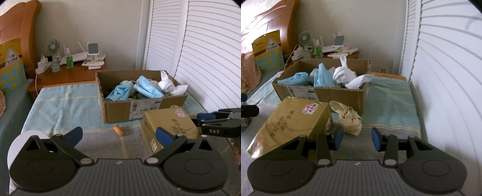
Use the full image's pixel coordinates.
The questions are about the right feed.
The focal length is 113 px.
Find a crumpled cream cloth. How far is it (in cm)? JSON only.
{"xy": [350, 120], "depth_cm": 19.1}
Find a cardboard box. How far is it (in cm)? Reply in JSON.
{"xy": [337, 93], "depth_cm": 19.3}
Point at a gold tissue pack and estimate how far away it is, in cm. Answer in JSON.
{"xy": [295, 120], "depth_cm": 13.9}
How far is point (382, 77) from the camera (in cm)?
33.7
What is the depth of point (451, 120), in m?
0.119
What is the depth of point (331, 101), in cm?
20.1
